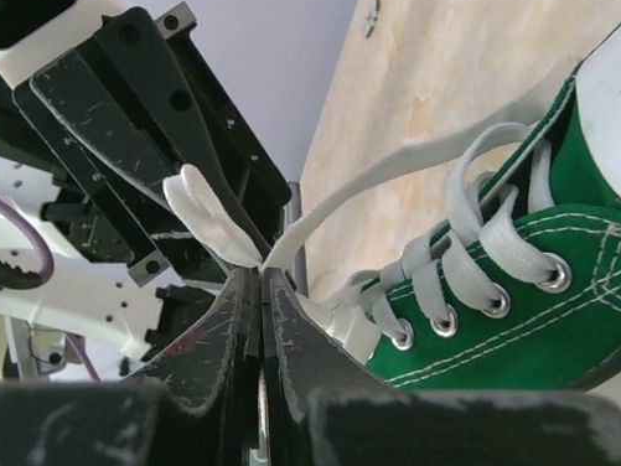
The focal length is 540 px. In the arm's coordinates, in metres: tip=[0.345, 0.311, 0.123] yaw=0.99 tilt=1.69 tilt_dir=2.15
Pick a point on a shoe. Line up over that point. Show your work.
Shoe: at (601, 276)
Spot straight below the gripper: (418, 316)
Error right in the image ≈ 0.039 m
Error up in the image ≈ -0.026 m (measured in the arm's xy plane; from this camera angle, the point appears above the landing spot)
Image right, in the arm's axes = (cos(yaw), sin(yaw)) = (cos(0.99), sin(0.99)) = (0.549, 0.836)
Image up, in the arm's axes = (-sin(yaw), cos(yaw)) = (-0.836, 0.549)
Move = error right × image right + error up × image up = 0.039 × (0.549, 0.836) + (-0.026) × (-0.836, 0.549) = (0.043, 0.018) m
Target = tip + move = (0.345, 0.311) + (0.043, 0.018) = (0.388, 0.329) m
Distance to move = √(0.043² + 0.018²) = 0.047 m
Lined up already (within 0.02 m)? 0.047 ≥ 0.02, so no
